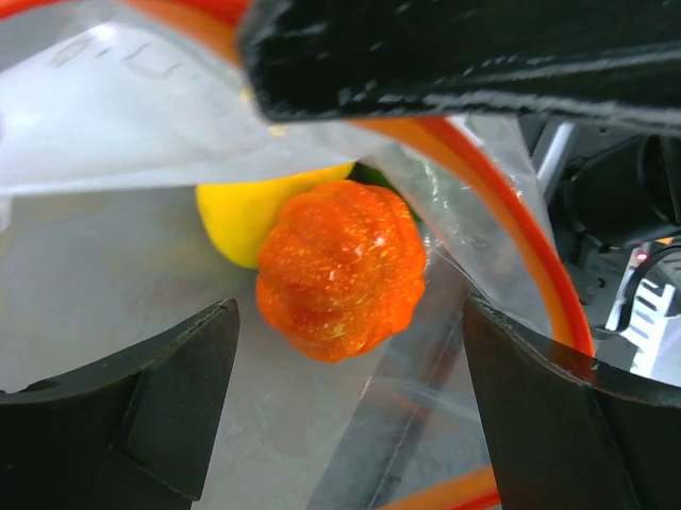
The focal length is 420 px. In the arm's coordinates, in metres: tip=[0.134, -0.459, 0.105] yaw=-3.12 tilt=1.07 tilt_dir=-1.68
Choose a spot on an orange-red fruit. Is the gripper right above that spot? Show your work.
Orange-red fruit: at (342, 259)
Where the gripper would land: (338, 311)
Offset right in the picture ≈ 0.000 m
Offset up in the picture ≈ 0.021 m
Picture right, in the arm's axes = (cos(yaw), sin(yaw)) = (cos(-3.12), sin(-3.12)) = (-1.000, -0.022)
Picture up, in the arm's axes = (-sin(yaw), cos(yaw)) = (0.022, -1.000)
Move = offset right × picture right + offset up × picture up = 0.000 × (-1.000, -0.022) + 0.021 × (0.022, -1.000) = (0.000, -0.021) m
Goal = tip + move = (0.134, -0.459) + (0.000, -0.021) = (0.134, -0.480) m
Length of the move = √(0.000² + (-0.021)²) = 0.021 m
Lined up (within 0.02 m)? 0.021 ≥ 0.02, so no
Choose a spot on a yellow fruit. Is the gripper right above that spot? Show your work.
Yellow fruit: at (239, 211)
Where the gripper would land: (338, 311)
Offset right in the picture ≈ -0.042 m
Offset up in the picture ≈ 0.048 m
Picture right, in the arm's axes = (cos(yaw), sin(yaw)) = (cos(-3.12), sin(-3.12)) = (-1.000, -0.022)
Picture up, in the arm's axes = (-sin(yaw), cos(yaw)) = (0.022, -1.000)
Move = offset right × picture right + offset up × picture up = -0.042 × (-1.000, -0.022) + 0.048 × (0.022, -1.000) = (0.043, -0.047) m
Goal = tip + move = (0.134, -0.459) + (0.043, -0.047) = (0.177, -0.506) m
Length of the move = √(0.043² + (-0.047)²) = 0.064 m
Lined up (within 0.02 m)? 0.064 ≥ 0.02, so no
